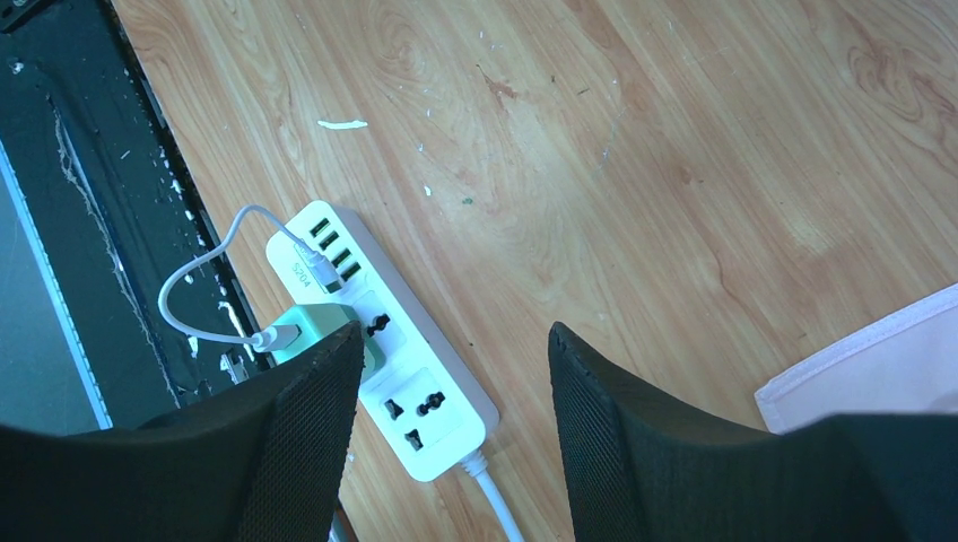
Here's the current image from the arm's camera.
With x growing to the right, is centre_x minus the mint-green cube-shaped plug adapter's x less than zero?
no

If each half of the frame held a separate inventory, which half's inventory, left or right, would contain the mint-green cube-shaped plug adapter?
left

